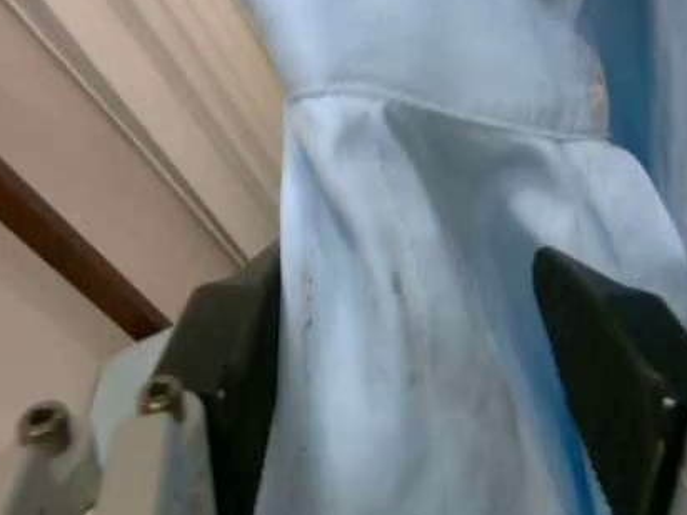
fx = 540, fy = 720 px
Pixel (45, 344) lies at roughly 74.1 cm from the camera.
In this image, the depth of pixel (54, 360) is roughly 73.9 cm.
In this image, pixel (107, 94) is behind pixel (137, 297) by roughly 26.3 cm.
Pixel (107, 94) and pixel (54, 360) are 46.5 cm apart.
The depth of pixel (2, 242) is 74.2 cm.
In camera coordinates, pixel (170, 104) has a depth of 108.0 cm.
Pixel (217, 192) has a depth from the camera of 116.9 cm.
